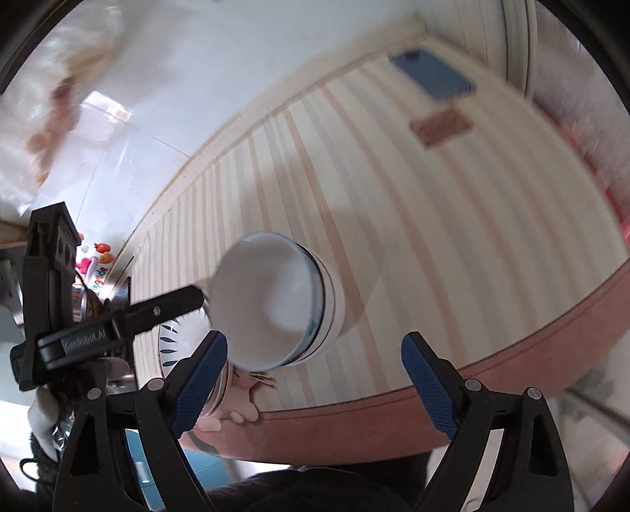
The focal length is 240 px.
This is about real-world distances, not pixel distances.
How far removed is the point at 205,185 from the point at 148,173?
15.0 cm

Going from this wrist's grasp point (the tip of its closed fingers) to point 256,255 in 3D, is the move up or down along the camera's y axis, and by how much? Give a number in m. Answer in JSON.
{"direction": "up", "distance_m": 0.046}

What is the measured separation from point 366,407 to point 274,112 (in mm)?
483

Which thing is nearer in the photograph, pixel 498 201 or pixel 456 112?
pixel 498 201

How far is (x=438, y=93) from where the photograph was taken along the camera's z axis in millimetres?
235

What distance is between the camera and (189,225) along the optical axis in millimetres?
453

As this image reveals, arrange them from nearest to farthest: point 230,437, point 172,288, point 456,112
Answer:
point 456,112 → point 230,437 → point 172,288

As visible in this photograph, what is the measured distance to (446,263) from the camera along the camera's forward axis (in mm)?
212

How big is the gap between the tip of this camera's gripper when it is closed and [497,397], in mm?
96

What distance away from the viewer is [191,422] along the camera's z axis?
0.214 feet

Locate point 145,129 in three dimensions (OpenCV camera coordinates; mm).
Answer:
(-315, -256, 322)

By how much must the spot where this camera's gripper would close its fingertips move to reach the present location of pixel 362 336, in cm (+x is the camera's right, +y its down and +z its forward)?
(4.8, 3.7, 11.2)

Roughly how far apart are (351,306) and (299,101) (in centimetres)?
36.3

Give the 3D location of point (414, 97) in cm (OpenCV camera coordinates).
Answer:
(13.8, -23.3, 25.7)

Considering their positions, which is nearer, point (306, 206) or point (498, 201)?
point (498, 201)

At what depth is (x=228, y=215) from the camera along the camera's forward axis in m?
0.39

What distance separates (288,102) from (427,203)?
319 millimetres

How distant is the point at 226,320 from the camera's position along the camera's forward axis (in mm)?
217

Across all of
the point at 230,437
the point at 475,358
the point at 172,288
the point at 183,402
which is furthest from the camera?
the point at 172,288

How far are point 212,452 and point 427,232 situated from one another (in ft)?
1.58

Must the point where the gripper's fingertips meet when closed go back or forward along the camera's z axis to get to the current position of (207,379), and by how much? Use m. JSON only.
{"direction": "back", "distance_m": 0.044}

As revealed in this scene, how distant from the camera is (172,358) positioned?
0.35 meters

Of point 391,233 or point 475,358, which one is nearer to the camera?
point 475,358

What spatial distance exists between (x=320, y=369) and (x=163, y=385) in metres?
0.21

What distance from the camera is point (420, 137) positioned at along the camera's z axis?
246 mm

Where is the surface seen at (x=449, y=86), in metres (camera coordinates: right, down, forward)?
(0.186, -0.246, 0.227)

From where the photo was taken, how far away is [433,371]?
7.5cm
